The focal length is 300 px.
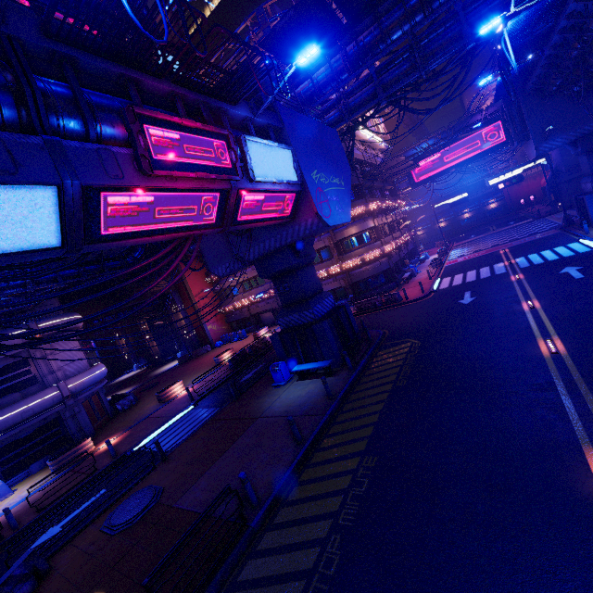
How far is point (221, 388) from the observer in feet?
71.9

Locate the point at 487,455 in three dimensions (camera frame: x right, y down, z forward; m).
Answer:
(4.90, 4.07, 7.60)

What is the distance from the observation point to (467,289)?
72.4 ft

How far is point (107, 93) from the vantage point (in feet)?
26.6

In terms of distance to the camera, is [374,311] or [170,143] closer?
[170,143]

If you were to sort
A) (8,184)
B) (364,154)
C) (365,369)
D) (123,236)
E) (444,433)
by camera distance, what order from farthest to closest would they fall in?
(364,154) → (365,369) → (444,433) → (123,236) → (8,184)

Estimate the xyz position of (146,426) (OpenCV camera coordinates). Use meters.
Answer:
(-9.87, 8.59, 19.56)

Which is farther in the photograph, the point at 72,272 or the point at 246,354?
the point at 246,354

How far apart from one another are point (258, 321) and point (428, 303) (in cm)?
2368

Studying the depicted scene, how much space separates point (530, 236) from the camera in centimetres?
3162

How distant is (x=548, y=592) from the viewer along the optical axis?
4723mm

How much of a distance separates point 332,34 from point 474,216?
5863cm

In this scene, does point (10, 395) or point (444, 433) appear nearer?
point (444, 433)

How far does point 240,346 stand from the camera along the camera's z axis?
34.4 meters

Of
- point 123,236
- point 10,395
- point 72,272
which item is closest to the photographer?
point 123,236

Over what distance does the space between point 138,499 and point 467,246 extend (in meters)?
45.9

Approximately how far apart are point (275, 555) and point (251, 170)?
11405 millimetres

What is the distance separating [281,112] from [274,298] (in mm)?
25139

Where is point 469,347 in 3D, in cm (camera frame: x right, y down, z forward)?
(781, 232, 1340)

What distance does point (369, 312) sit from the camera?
26.7m

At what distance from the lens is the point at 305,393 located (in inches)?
591

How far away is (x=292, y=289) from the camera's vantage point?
1778 cm

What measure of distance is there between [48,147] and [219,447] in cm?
1210
